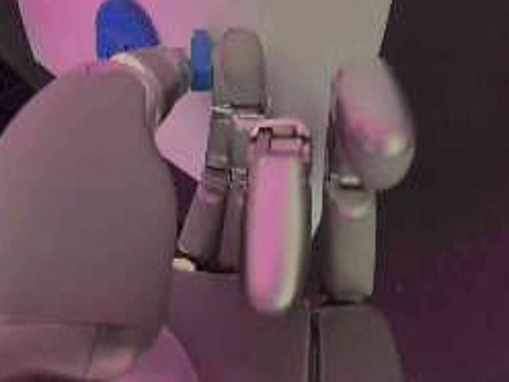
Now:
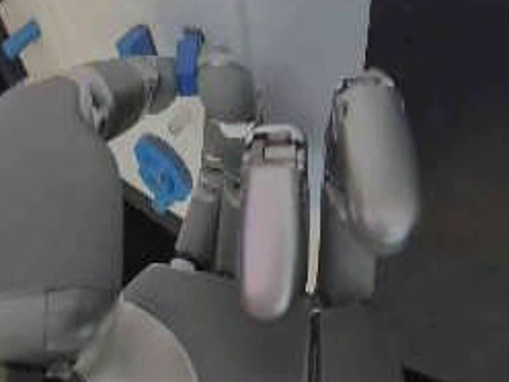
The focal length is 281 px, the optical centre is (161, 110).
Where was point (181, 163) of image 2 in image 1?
[151, 26]
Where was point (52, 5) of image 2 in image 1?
out of view
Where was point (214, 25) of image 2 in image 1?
out of view
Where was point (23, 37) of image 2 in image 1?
out of view
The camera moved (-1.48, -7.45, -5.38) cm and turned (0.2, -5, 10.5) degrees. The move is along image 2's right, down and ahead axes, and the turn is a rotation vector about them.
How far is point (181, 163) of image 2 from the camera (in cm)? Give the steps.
In image 1: (151, 26)
Lens distortion: too large to triangulate
Depth by eye ≈ 22.6 cm
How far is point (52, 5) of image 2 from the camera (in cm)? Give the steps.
In image 1: out of view, so can't triangulate
Depth by eye ≈ 22.4 cm
